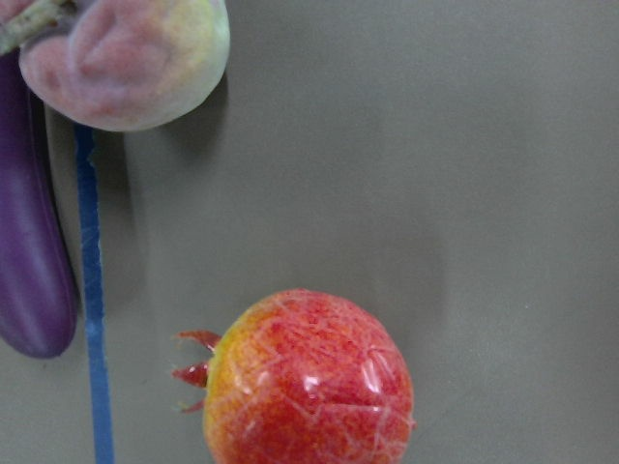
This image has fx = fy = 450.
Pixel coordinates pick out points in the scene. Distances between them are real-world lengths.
(1) Compute the norm of the vector from pixel <521, 284> to pixel <574, 129>.
Solution: 71 mm
(2) Find the distance between pixel <124, 201> and the camera.
Solution: 211 mm
(3) How much distance separates the camera from pixel <50, 213>?
Solution: 198 mm
(4) Give the depth of pixel <574, 129> relative to the camera.
Solution: 191 mm
(5) Of the two, pixel <614, 64> and pixel <196, 82>, which one is farther back?
Solution: Pixel <614, 64>
(6) In this picture, how far from the camera is pixel <445, 143>?
Solution: 196 mm
(7) Is pixel <521, 284> more than 390 mm from where the picture was taken?
Solution: No
(8) In the actual world, pixel <445, 143> is how far from pixel <614, 64>?
Solution: 77 mm
